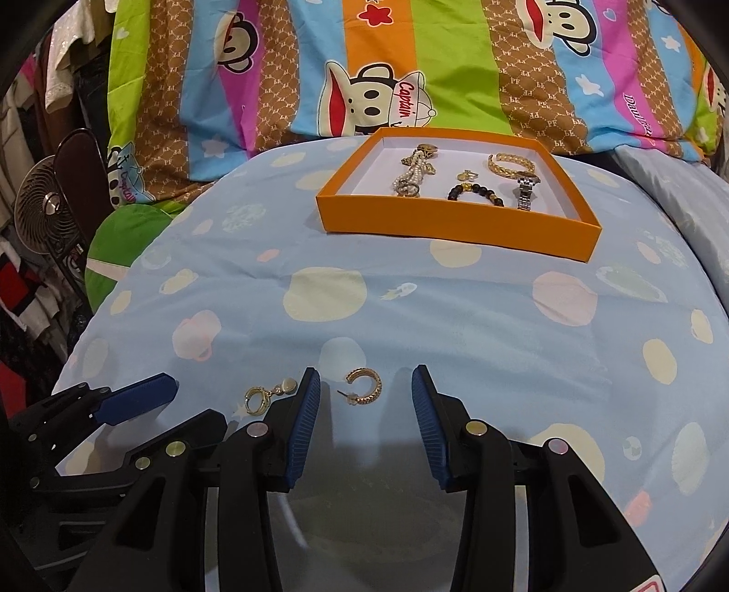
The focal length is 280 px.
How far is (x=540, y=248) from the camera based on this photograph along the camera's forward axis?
0.544 ft

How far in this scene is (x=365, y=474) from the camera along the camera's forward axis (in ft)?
0.336

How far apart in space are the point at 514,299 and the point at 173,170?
65.0cm

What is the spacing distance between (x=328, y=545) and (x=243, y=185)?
0.383 metres

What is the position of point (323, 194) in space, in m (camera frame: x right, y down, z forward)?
(-0.032, -0.084, 0.199)

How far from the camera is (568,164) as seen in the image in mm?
277

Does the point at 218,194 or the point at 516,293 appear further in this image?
the point at 218,194

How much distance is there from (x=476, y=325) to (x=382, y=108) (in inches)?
17.27

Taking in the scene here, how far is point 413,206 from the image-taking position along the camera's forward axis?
0.175m

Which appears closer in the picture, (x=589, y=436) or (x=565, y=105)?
(x=589, y=436)

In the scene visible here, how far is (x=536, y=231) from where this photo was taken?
15.7 cm

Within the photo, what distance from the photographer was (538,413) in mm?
105

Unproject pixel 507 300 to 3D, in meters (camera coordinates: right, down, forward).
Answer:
(0.081, -0.003, 0.148)

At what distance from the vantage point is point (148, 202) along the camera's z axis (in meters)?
0.441

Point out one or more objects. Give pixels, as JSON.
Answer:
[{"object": "hoop earring", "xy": [365, 386]}]

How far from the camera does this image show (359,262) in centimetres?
18.6

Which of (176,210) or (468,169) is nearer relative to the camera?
(468,169)

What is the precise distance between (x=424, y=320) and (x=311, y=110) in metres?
0.500
